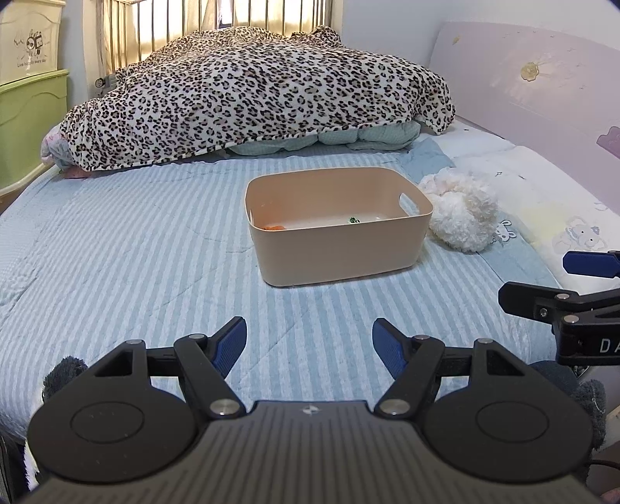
Give the range difference of the blue striped bed cover at (135, 252) relative to the tan plastic bin at (341, 248). (in millimeters) Answer in JSON. Answer: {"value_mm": 81}
Would you say point (170, 257) sits under 1200mm away from the camera? Answer in JSON. Answer: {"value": true}
How far into the scene is point (551, 278), counting from the camera in millimeters? Answer in JSON. Answer: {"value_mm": 446}
I'd like the distance from the camera to point (252, 35). (in millimeters) Answer in JSON. Answer: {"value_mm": 1289}
I need to know: is point (417, 147) over 370mm from the camera? Answer in JSON. Answer: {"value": true}
farther from camera: point (244, 233) or point (483, 45)? Answer in JSON. Answer: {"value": "point (483, 45)"}
How far into the scene is point (107, 128), counting from the camera in millimeters? Answer in JSON. Answer: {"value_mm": 725}
